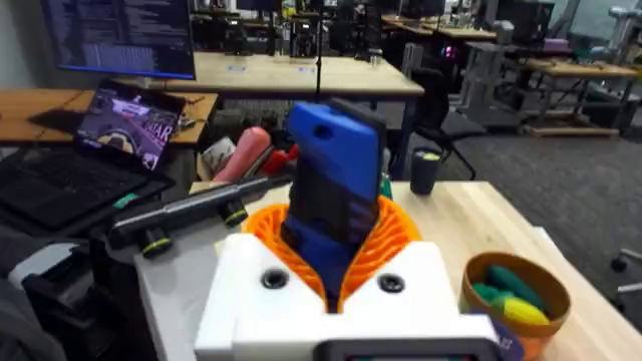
Please report the distance between the lens and pixel <115, 265>. (Unit: centimeters) 25.9 cm.
Checking: how far is pixel <42, 104> from the bucket seen at <517, 291> (centimeters)? 160.0 cm.
Would you say the bucket seen at <517, 291> lies more than 100 cm from where the camera is? Yes or no? No.
